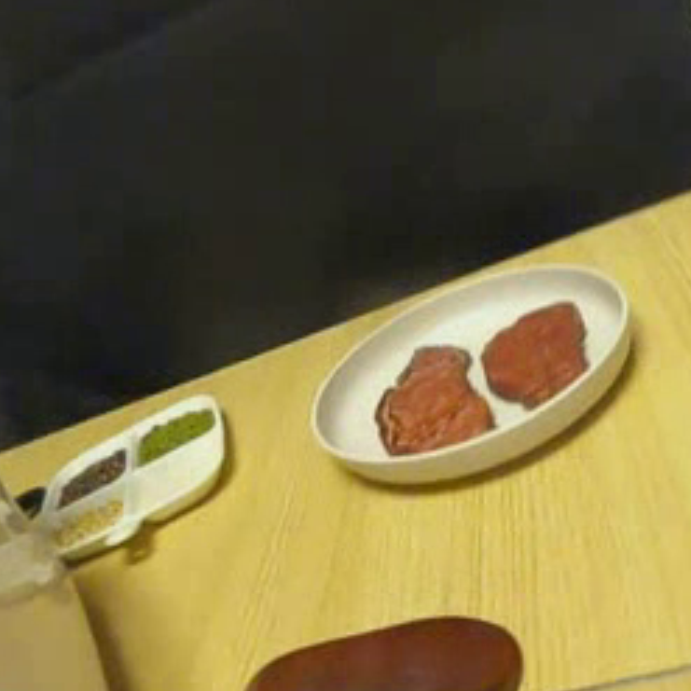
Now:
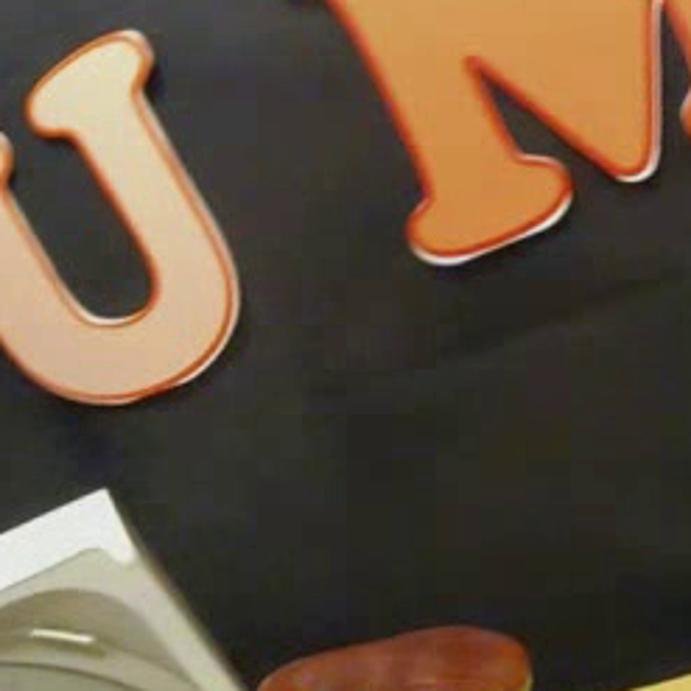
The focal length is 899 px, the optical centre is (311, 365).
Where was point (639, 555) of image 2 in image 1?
[296, 218]
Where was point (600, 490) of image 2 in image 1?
[249, 157]
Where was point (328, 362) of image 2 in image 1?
[19, 65]
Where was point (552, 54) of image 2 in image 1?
out of view
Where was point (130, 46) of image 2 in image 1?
out of view
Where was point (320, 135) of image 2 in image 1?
out of view
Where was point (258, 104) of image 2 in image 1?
out of view
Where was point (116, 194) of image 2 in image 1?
out of view
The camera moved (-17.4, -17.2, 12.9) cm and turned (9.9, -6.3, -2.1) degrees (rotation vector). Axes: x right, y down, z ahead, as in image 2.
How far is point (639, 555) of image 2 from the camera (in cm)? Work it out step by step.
Match in image 1: (296, 218)
Lens distortion: too large to triangulate
Depth by eye ≈ 63.8 cm
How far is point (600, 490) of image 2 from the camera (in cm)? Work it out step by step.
Match in image 1: (249, 157)
Lens distortion: too large to triangulate
Depth by eye ≈ 62.7 cm
